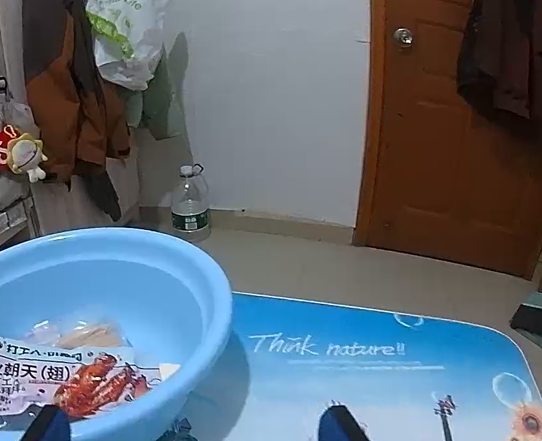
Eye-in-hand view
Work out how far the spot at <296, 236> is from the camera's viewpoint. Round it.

70 in.

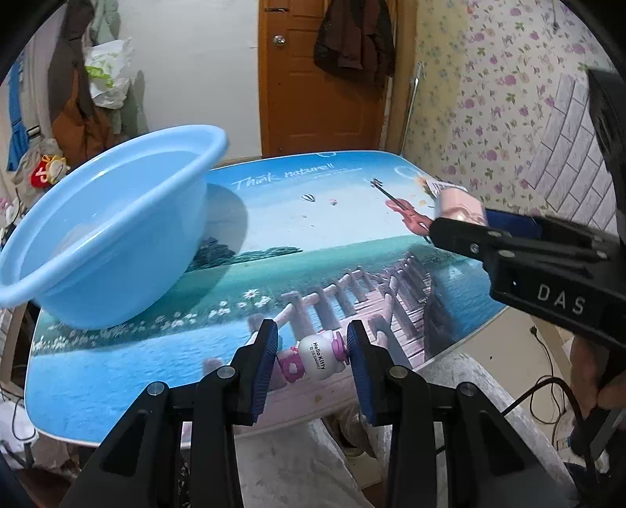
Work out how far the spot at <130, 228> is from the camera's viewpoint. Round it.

3 in.

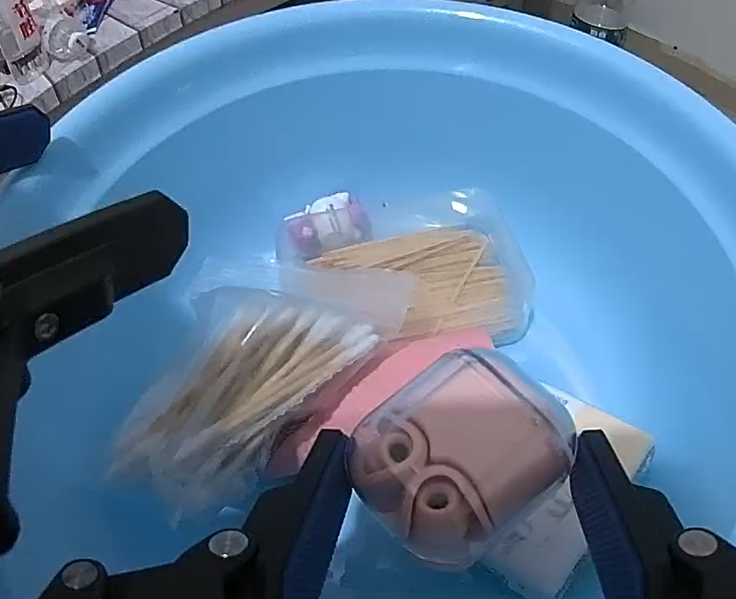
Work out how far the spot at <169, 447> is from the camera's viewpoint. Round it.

5 in.

